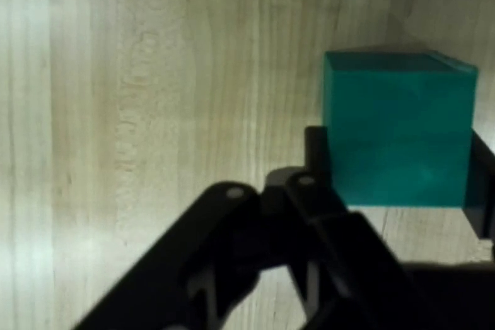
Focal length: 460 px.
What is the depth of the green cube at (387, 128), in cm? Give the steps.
True size ≈ 4.5 cm
Edge pixels: (326, 128), (472, 130)
Apparent size = sqrt((472 - 326)^2 + (130 - 128)^2) = 146 px
Depth = focal length * true size / apparent size = 460 * 4.5 / 146 = 14.2 cm
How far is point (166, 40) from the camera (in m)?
0.184
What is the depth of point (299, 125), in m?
0.194
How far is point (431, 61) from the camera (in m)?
0.162
